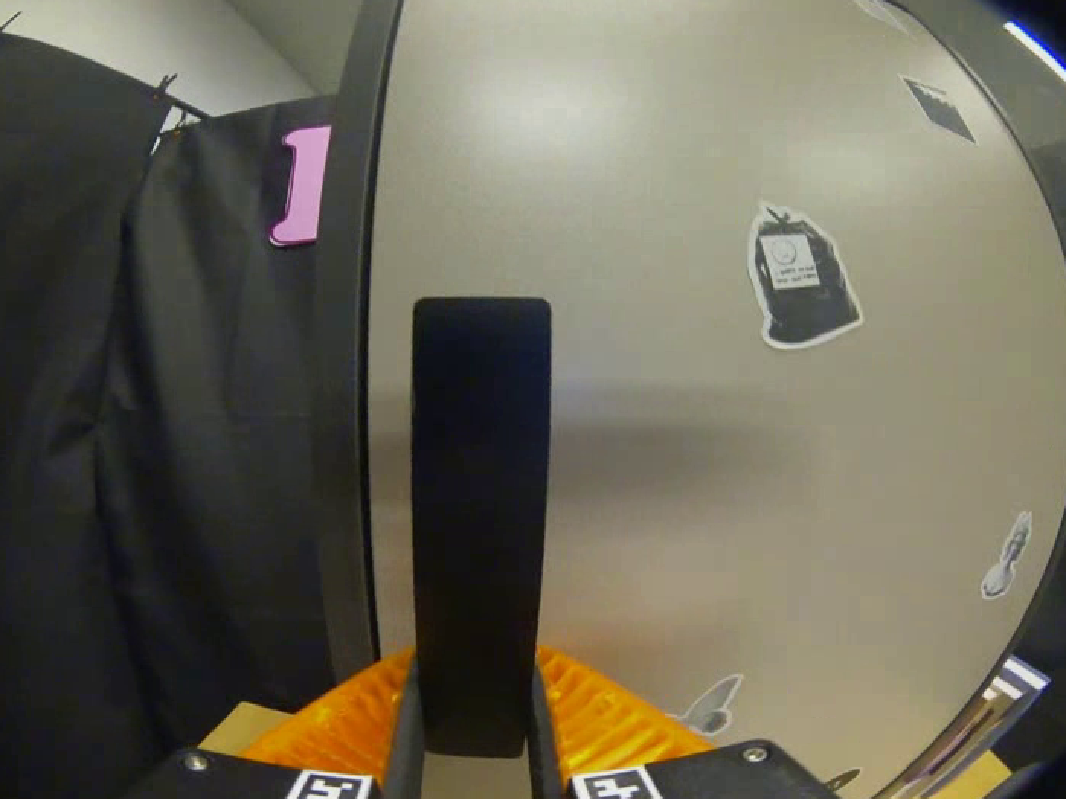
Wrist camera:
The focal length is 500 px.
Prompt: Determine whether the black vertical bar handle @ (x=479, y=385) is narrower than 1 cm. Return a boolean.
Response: false

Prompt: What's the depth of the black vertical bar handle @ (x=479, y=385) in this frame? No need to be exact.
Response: Close to 10 cm.

